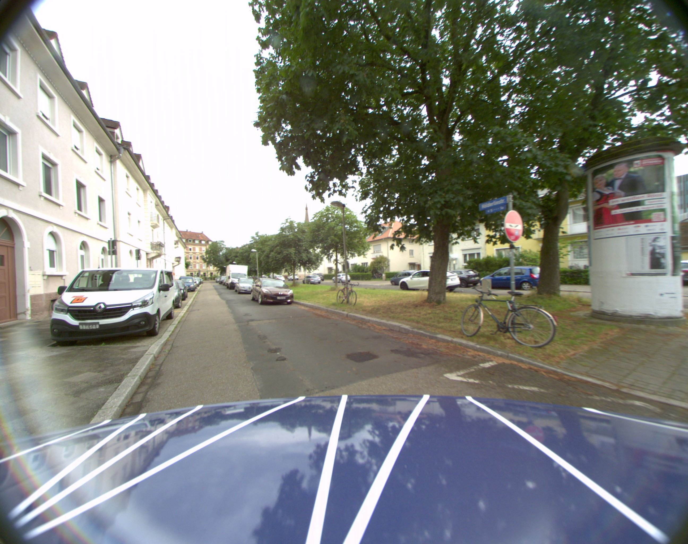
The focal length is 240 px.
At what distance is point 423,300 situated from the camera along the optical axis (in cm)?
883

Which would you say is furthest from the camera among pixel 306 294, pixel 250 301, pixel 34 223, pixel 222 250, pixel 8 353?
pixel 222 250

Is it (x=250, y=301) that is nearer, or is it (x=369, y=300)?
(x=369, y=300)

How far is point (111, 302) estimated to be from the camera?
5866 millimetres

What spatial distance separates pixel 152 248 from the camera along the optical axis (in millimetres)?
24537

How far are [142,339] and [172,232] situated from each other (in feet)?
142

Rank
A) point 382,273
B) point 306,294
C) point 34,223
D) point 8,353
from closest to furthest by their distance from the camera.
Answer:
point 8,353
point 34,223
point 306,294
point 382,273

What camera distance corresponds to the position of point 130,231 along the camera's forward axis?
19205 mm

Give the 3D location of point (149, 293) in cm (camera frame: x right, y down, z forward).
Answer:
(-531, 50, 655)

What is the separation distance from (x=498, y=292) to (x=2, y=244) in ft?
74.0

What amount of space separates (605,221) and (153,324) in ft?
38.1

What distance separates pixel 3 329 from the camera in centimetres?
735

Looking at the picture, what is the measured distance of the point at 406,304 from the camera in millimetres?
9847

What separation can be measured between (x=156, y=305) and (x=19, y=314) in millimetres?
5727

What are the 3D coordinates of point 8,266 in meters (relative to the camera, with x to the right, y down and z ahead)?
(-11.01, -0.27, 7.90)

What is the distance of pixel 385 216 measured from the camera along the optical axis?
355 inches

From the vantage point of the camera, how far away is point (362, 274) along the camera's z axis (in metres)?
40.5

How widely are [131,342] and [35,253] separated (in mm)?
6525

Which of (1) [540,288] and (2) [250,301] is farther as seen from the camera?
(2) [250,301]

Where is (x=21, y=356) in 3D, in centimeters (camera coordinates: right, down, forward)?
(-701, 176, 522)

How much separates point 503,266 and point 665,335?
18.9 meters

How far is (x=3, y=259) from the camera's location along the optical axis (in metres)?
7.73
